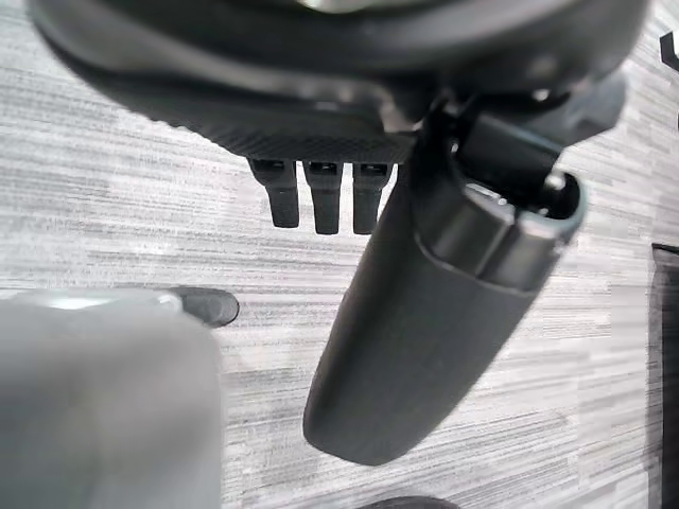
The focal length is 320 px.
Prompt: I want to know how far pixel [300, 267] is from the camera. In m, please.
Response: I'd say 0.593 meters.

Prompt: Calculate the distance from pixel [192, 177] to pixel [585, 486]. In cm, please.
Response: ~126.8 centimeters

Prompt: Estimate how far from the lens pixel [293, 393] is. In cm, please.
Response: About 58.1 centimeters.

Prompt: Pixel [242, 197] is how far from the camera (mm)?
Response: Close to 547 millimeters.

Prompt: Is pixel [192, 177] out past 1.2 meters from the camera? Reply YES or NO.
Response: NO.

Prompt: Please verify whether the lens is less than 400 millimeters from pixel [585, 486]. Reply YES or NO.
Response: NO.

